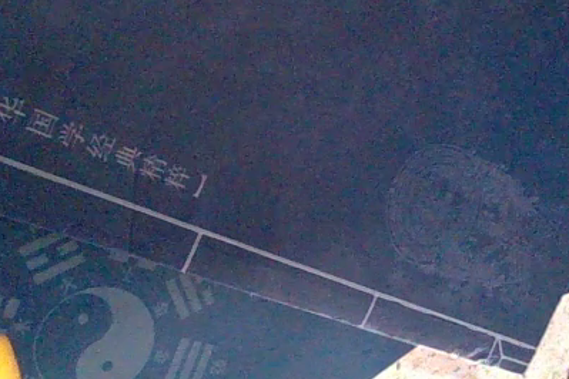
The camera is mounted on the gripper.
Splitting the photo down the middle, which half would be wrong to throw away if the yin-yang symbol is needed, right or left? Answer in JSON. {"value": "left"}
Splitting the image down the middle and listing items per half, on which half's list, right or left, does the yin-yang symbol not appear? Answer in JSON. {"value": "right"}
